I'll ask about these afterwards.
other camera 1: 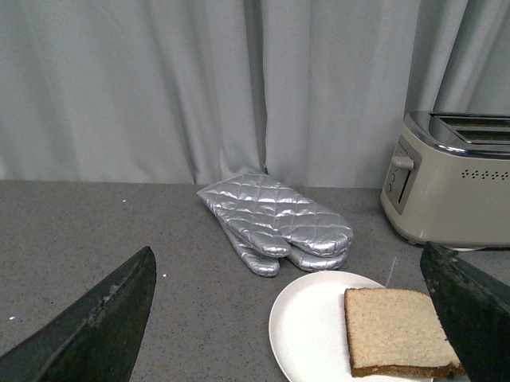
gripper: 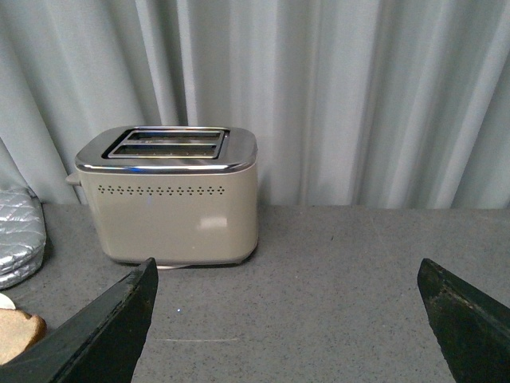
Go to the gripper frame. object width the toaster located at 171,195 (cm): 24
